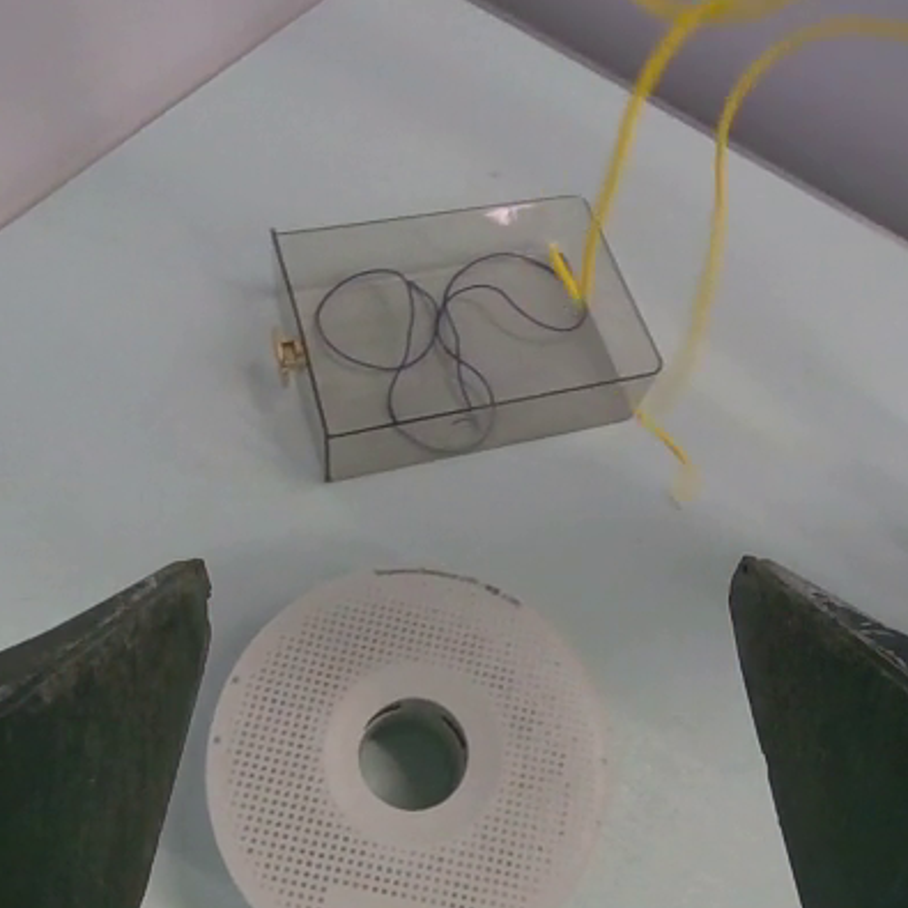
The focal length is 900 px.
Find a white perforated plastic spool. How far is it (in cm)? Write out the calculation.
Location: (396, 895)
Edges: (208, 775), (603, 775)
Size in the image = 603 - 208 = 395 px
Actual size ≈ 19.4 cm
Distance from the camera = focal length · actual size / size in the image = 900 · 19.4 / 395 = 44.2 cm
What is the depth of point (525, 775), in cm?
44.8
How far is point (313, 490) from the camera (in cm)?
57.5
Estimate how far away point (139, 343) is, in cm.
60.6
